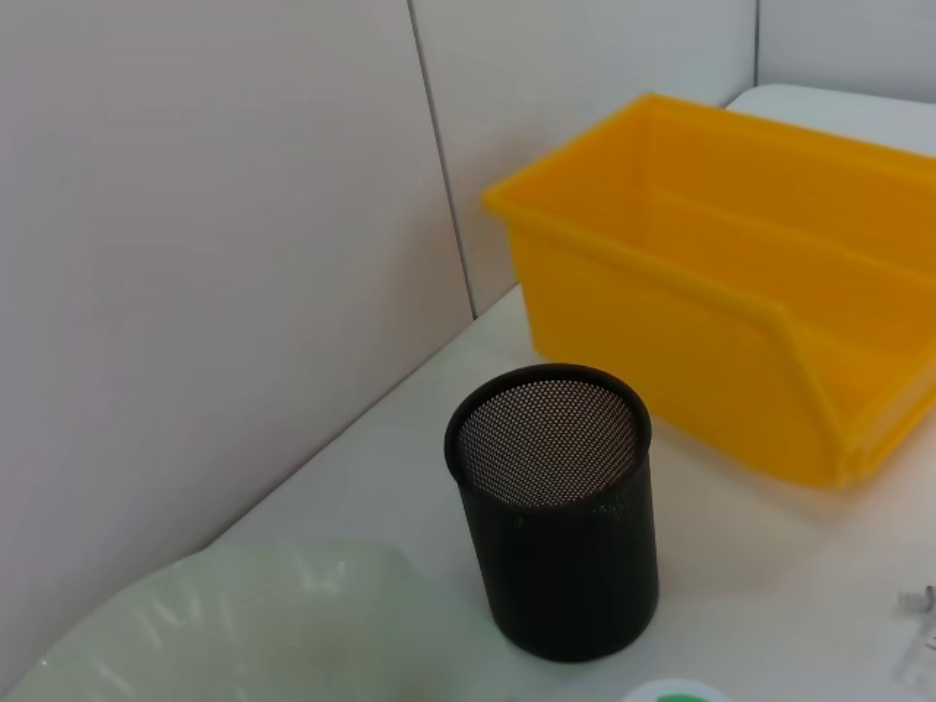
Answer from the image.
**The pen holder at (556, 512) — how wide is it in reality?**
Around 7 cm.

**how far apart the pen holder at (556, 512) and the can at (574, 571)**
Around 4 cm.

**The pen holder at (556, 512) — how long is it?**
Around 13 cm.

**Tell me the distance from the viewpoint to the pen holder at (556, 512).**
Around 33 cm.

